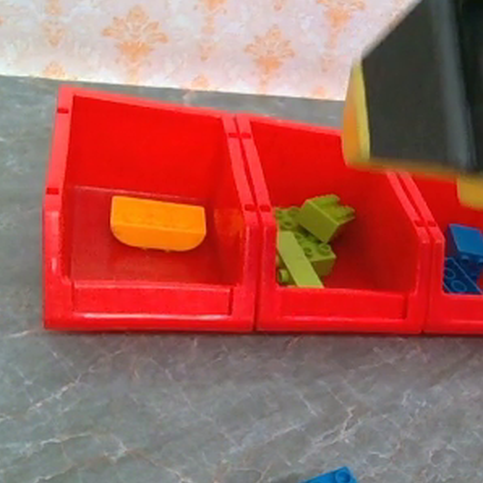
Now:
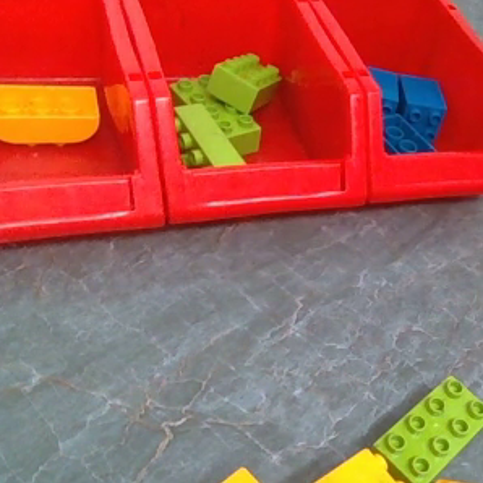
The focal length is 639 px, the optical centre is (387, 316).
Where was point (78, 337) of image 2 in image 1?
[160, 419]
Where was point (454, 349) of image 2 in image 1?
[482, 470]
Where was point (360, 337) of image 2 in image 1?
[400, 450]
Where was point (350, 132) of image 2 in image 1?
[411, 270]
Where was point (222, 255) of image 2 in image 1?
[287, 362]
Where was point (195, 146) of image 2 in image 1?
[282, 266]
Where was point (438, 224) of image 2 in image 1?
[474, 357]
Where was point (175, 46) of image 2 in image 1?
[266, 180]
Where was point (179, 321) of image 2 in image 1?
[246, 416]
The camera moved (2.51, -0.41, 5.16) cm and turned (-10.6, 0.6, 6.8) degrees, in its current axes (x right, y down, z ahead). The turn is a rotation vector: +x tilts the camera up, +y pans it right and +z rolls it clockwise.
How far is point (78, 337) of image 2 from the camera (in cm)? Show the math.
Same point in image 1: (160, 419)
Lens distortion: small
With the camera's turn undone = (160, 419) rotated by (10.6, -0.6, -6.8) degrees = (163, 326)
Parallax in x = 163 - 78 = 85 px
Pixels from centre = 163 - 387 = -224 px
Depth = (focal length * move right - pixels from centre * move ahead) / parallax = (639 * 2.51 - (-224) * 5.16) / 85 = (1603.89 - (-1155.84)) / 85 = 2759.73 / 85 = 32.5 cm
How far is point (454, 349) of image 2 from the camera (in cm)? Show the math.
Same point in image 1: (482, 470)
Lens distortion: small
With the camera's turn undone = (482, 470) rotated by (10.6, -0.6, -6.8) degrees = (483, 338)
Parallax in x = 483 - 454 = 29 px
Pixels from centre = 483 - 387 = 96 px
Depth = (focal length * move right - pixels from centre * move ahead) / parallax = (639 * 2.51 - 96 * 5.16) / 29 = (1603.89 - 495.36) / 29 = 1108.53 / 29 = 38.2 cm
